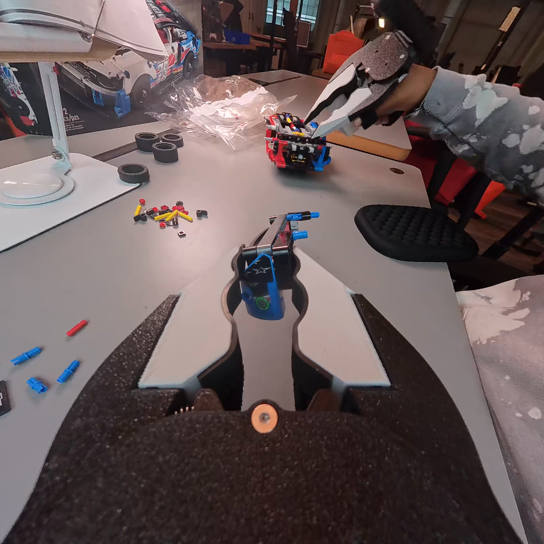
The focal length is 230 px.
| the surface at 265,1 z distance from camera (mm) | 4402 |
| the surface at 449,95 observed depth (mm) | 331 |
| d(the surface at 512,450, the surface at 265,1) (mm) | 6823 |
